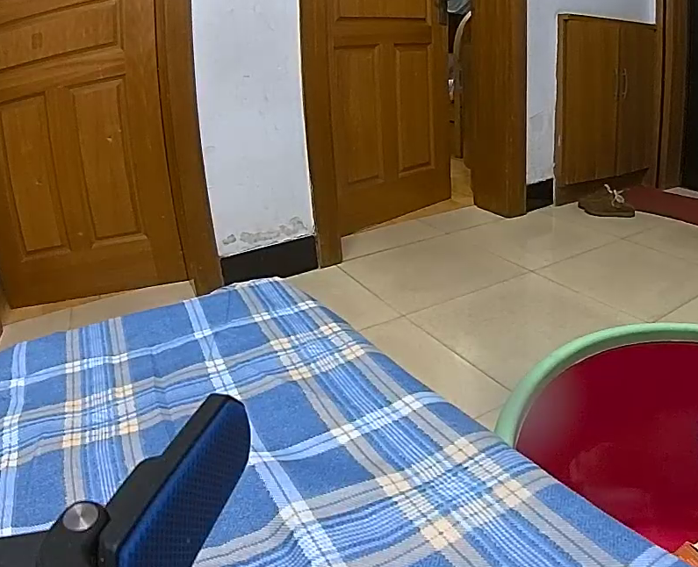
The point at <104, 4> sits 1.52 meters from the camera.
From where the picture was taken, the point at <616, 68> is about 2.18 meters away.
Along the depth axis, the point at <300, 1> lies beyond the point at <486, 365> by 0.31 meters.
